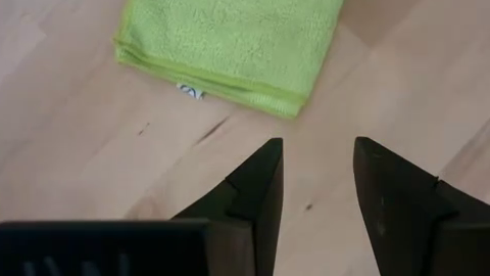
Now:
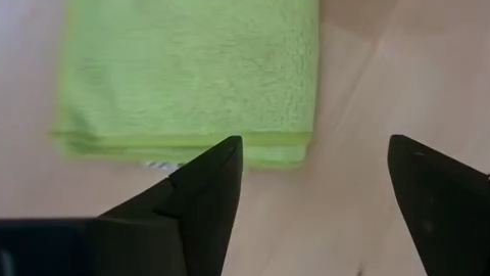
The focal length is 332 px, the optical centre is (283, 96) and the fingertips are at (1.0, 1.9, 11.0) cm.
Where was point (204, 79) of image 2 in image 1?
[241, 36]
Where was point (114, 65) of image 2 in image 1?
[174, 5]
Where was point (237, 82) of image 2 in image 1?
[265, 46]
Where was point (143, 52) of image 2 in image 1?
[199, 2]
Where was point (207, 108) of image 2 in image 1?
[238, 59]
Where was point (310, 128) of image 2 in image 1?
[307, 95]
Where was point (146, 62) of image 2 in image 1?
[199, 10]
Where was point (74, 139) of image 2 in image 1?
[128, 50]
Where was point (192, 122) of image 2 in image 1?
[223, 65]
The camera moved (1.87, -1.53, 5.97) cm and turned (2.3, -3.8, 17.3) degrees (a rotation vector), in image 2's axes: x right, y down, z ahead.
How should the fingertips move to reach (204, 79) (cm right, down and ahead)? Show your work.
Same point in image 1: (241, 36)
Lens distortion: small
Without the rotation = (241, 36) rotated by (-2.3, 3.8, -17.3) degrees = (249, 62)
Disparity in x = 249 − 204 = 45 px
Pixels from centre = 249 − 283 = -34 px
Depth = (focal length × move right − pixels from centre × move ahead) / disparity = (332 × 1.87 − (-34) × 5.97) / 45 = (620.84 − (-202.98)) / 45 = 823.82 / 45 = 18.3 cm
Right of the camera = (x − centre x) × depth / focal length = (204 − 283) × 18.3 / 332 = -4.4 cm
Down from the camera = (y − centre y) × depth / focal length = (79 − 96) × 18.3 / 332 = -0.9 cm
Offset = (right, down, depth) − fingertips = (-4.4, -0.9, 18.3) − (1.0, 1.9, 11.0) = (-5.4, -2.8, 7.3) cm
Between the fingers? no
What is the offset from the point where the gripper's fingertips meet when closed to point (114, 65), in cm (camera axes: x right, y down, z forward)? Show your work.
Same point in image 1: (174, 5)
Lens distortion: small
Without the rotation = (174, 5) rotated by (-2.3, 3.8, -17.3) degrees = (179, 53)
Disparity in x = 179 − 114 = 65 px
Pixels from centre = 179 − 283 = -104 px
Depth = (focal length × move right − pixels from centre × move ahead) / disparity = (332 × 1.87 − (-104) × 5.97) / 65 = (620.84 − (-620.88)) / 65 = 1241.72 / 65 = 19.1 cm
Right of the camera = (x − centre x) × depth / focal length = (114 − 283) × 19.1 / 332 = -9.7 cm
Down from the camera = (y − centre y) × depth / focal length = (65 − 96) × 19.1 / 332 = -1.8 cm
Offset = (right, down, depth) − fingertips = (-9.7, -1.8, 19.1) − (1.0, 1.9, 11.0) = (-10.7, -3.7, 8.1) cm
Between the fingers? no
